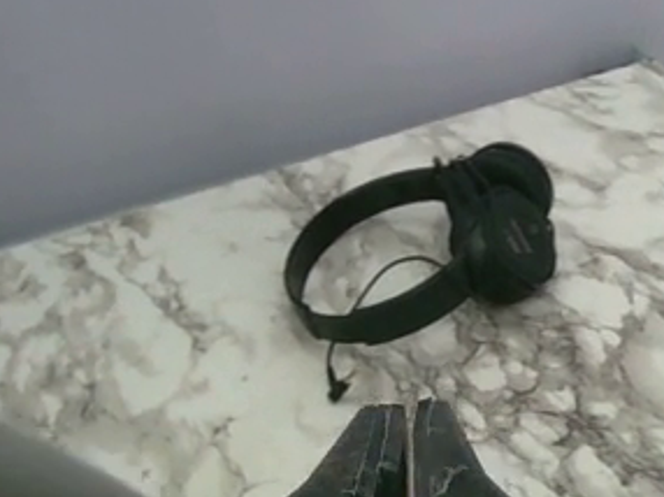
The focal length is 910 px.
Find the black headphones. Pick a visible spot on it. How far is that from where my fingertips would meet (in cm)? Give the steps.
Where the fingertips would meet: at (410, 423), depth ≈ 14.9 cm
Black headphones: at (493, 191), depth ≈ 56.5 cm
Forward = object depth − fingertip depth = 56.5 − 14.9 = 41.6 cm
Right of the fingertips ≈ 3.5 cm
Down from the fingertips ≈ -8.9 cm
Total distance = √(forward² + right² + down²) = √(41.6² + 3.5² + (-8.9)²) = 42.7 cm
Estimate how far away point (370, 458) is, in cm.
11.3
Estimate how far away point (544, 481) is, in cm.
46.2
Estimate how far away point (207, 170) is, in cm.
75.1
